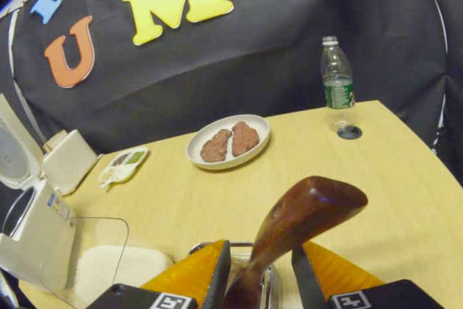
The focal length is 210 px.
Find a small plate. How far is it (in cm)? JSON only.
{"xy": [256, 123], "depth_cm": 51.6}
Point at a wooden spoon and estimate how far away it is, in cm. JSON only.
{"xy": [321, 202], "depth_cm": 7.8}
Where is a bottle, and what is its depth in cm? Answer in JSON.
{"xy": [336, 70], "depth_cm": 34.5}
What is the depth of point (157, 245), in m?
0.29
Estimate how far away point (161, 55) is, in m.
0.56
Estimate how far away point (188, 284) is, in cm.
8.5
